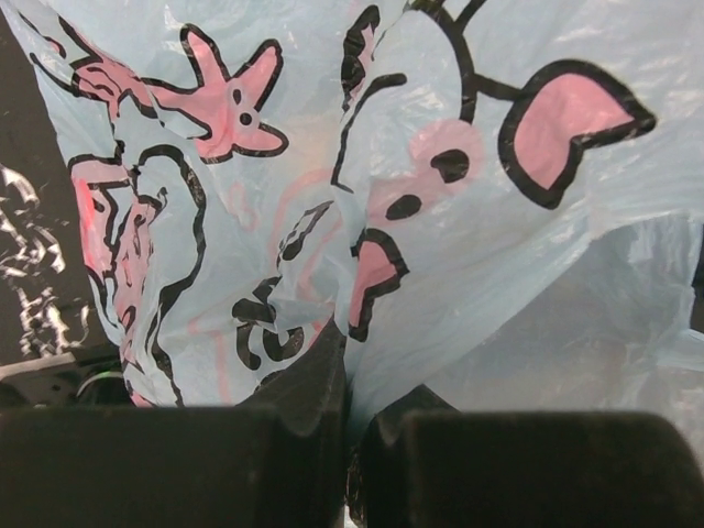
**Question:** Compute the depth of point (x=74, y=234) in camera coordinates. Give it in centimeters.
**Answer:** 33.3cm

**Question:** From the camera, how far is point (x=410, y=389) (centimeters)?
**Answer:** 8.7cm

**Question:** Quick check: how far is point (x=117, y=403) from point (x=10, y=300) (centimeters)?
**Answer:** 11.0cm

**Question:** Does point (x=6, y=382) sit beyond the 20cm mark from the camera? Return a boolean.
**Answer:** true

